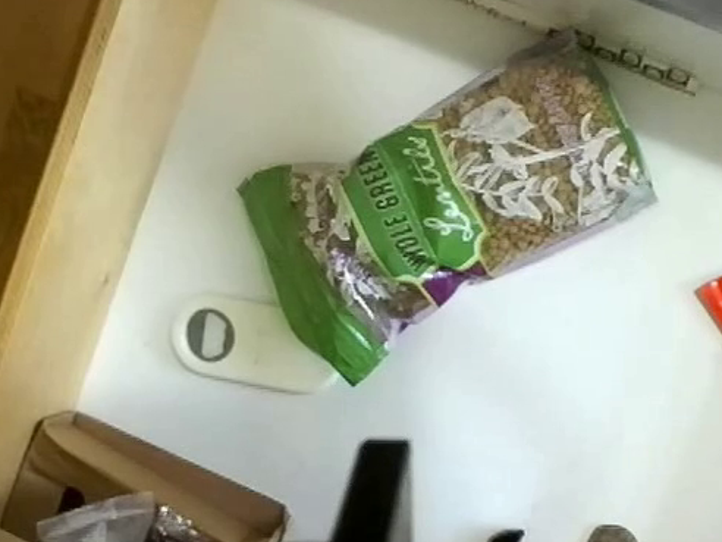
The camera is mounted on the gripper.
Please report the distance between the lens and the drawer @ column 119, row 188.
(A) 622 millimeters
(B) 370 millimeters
A
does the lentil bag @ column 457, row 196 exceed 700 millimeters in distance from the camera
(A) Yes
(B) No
B
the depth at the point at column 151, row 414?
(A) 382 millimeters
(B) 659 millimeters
B
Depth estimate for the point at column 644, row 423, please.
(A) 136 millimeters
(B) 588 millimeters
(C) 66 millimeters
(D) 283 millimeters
B
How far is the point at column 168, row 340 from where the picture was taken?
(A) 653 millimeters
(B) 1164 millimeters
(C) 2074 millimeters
A
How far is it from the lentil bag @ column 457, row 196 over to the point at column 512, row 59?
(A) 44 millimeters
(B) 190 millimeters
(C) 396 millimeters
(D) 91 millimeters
D
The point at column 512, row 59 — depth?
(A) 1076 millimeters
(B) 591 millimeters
B
